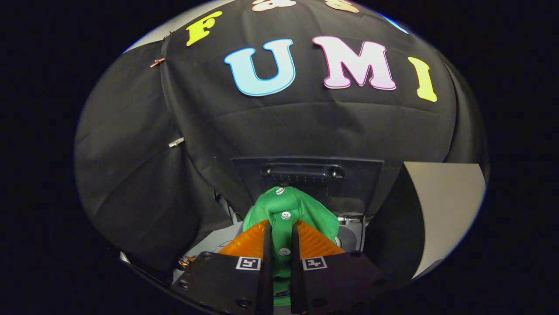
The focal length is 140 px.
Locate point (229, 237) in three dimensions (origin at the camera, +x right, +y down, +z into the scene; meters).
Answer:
(-0.557, 0.879, 1.230)

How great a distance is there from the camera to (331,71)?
1.480 feet

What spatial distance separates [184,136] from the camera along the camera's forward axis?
744mm

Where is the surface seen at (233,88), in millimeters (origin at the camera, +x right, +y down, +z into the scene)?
(-238, -408, 564)

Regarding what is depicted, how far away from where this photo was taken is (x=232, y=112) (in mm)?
646

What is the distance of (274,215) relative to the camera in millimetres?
136

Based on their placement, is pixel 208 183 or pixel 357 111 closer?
pixel 357 111

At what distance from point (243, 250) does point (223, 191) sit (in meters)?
1.08

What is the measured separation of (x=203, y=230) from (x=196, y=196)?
1.777ft

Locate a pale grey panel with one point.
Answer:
(445, 205)

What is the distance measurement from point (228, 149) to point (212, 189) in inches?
19.03

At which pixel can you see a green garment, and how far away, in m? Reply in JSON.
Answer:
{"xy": [288, 210], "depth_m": 0.141}

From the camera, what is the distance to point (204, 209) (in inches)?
43.07

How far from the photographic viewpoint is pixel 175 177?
0.77 metres

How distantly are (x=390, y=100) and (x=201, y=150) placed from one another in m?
1.12

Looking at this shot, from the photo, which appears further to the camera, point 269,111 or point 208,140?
point 208,140

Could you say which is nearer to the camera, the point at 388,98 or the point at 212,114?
the point at 388,98

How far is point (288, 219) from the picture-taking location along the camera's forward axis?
130mm

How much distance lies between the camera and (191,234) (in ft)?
3.24
